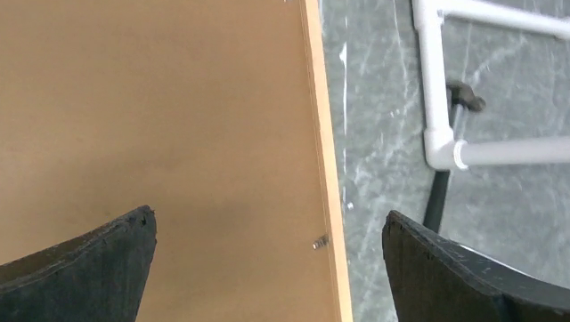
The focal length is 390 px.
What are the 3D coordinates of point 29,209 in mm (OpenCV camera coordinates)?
(-178, 34, 265)

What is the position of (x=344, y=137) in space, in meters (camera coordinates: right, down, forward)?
(0.064, -0.025, 0.416)

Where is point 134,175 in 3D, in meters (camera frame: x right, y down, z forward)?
(-0.118, 0.012, 0.300)

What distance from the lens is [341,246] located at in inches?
15.09

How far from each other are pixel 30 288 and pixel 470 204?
53.7 cm

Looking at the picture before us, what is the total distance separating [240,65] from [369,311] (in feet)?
0.98

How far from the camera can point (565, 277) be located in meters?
0.64

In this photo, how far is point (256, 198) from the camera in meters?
0.35

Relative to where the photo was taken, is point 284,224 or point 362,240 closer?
point 284,224

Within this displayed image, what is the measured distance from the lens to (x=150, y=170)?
30.6 cm

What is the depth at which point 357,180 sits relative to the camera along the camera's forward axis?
1.386 feet

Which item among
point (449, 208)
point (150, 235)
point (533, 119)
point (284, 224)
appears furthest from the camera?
point (533, 119)

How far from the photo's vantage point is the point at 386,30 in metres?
0.45

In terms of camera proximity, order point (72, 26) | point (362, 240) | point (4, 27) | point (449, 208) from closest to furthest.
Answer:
point (4, 27) < point (72, 26) < point (362, 240) < point (449, 208)

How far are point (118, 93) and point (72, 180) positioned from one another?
7.3cm

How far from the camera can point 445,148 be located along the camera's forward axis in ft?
1.45

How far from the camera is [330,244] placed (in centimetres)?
38.3

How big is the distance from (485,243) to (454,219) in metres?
0.08

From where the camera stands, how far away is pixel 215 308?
32.7cm

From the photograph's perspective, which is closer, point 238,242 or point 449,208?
point 238,242

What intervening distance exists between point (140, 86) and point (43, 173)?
0.310ft

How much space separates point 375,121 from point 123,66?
0.883 ft

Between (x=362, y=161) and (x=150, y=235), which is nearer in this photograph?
(x=150, y=235)
